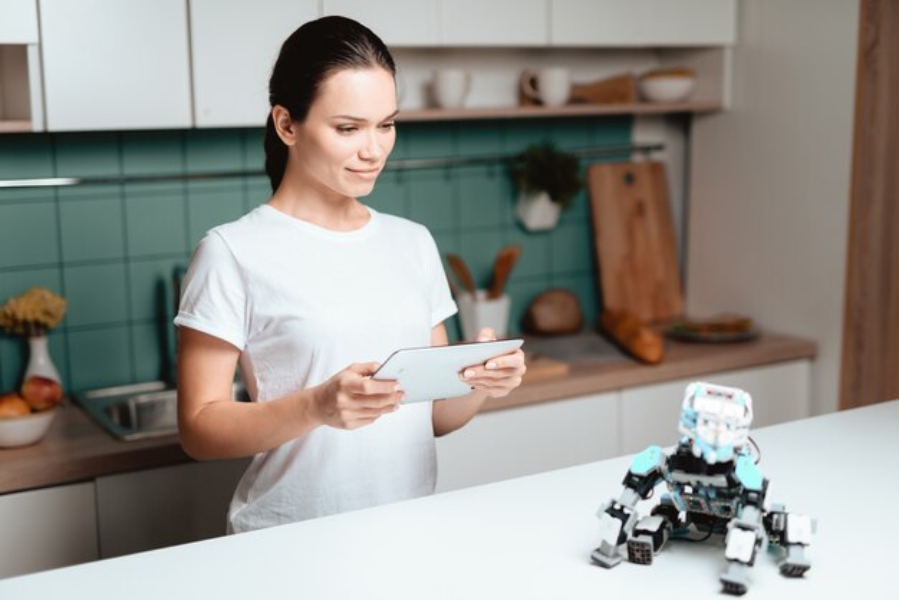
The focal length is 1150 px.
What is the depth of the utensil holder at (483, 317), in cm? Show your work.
Edges: (458, 313), (509, 313)
Physical span ≈ 14.2 cm
Span in the image = 509 - 458 = 51 px
Depth = focal length · physical span / span in the image = 1150 · 14.2 / 51 = 320.2 cm
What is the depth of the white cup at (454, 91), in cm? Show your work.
Edges: (451, 68), (451, 108)
Physical span ≈ 10.2 cm
Span in the image = 108 - 68 = 40 px
Depth = focal length · physical span / span in the image = 1150 · 10.2 / 40 = 293.2 cm
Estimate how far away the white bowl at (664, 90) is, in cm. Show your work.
Edges: (640, 87), (693, 87)
Physical span ≈ 15.5 cm
Span in the image = 693 - 640 = 53 px
Depth = focal length · physical span / span in the image = 1150 · 15.5 / 53 = 336.3 cm
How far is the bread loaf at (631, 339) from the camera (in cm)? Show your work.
Edges: (601, 313), (664, 357)
Physical span ≈ 20.5 cm
Span in the image = √((664 - 601)² + (357 - 313)²) = 77 px
Depth = focal length · physical span / span in the image = 1150 · 20.5 / 77 = 306.2 cm
